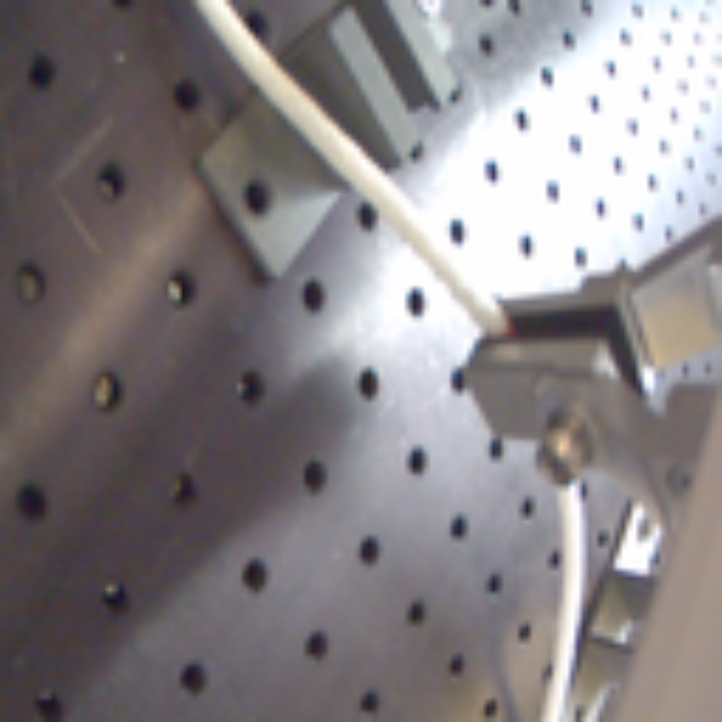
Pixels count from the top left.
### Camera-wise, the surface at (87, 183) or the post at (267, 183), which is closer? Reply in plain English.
Looking at the surface at (87, 183) and the post at (267, 183), what sits nearer the lens is the surface at (87, 183).

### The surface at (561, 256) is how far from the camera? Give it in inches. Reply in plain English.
The surface at (561, 256) is at a depth of 8.3 in.

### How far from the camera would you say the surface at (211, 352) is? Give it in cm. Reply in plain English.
From where the picture was taken, the surface at (211, 352) is about 13.3 cm away.

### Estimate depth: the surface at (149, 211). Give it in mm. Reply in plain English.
The surface at (149, 211) sits 124 mm from the camera.

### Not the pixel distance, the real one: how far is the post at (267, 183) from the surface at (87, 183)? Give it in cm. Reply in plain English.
Measured in 3D, the distance from the post at (267, 183) to the surface at (87, 183) is 4.3 cm.

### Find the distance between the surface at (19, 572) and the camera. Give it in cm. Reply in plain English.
The surface at (19, 572) sits 10.6 cm from the camera.

